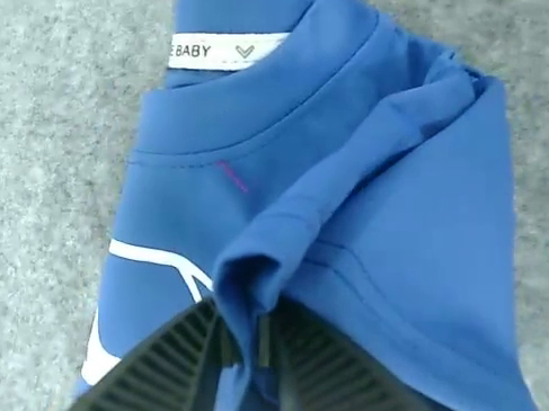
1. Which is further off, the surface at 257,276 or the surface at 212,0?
surface at 212,0
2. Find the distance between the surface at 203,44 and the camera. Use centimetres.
15.7
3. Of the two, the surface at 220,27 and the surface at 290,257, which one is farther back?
surface at 220,27
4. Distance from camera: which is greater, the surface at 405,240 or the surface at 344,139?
surface at 344,139
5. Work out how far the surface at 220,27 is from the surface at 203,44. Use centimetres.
0.7
